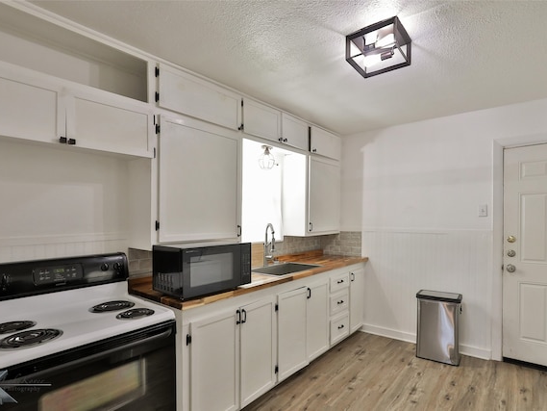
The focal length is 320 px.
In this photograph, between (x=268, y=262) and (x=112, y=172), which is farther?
(x=268, y=262)

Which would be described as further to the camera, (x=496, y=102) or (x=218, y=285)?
(x=496, y=102)

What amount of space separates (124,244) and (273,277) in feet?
3.65

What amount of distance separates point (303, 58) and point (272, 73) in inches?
11.7

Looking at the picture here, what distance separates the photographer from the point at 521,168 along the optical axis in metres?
2.94

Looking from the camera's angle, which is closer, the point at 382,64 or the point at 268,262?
the point at 382,64

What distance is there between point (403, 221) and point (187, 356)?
268 centimetres

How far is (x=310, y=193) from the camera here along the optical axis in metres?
3.45

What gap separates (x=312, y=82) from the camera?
2.44 m

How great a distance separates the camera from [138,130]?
6.47 ft

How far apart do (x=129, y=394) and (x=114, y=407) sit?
7cm

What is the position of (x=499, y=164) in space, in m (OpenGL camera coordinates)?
(2.16, 0.39, -3.02)

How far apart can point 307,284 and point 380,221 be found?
1.41 metres

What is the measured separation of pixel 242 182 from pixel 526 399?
2.78 metres

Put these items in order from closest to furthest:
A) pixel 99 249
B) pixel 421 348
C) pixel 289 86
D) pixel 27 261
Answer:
pixel 27 261
pixel 99 249
pixel 289 86
pixel 421 348

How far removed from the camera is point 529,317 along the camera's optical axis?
2.90m

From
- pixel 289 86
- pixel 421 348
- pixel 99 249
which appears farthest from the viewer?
pixel 421 348

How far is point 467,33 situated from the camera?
177 cm

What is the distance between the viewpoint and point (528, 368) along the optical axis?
286 centimetres

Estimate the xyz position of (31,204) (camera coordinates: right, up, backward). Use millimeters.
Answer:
(-1354, 5, -1813)

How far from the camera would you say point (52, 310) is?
1.74 metres

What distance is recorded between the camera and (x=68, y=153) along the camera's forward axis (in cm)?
196

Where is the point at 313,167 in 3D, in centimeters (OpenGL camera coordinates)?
(45, 41, -351)
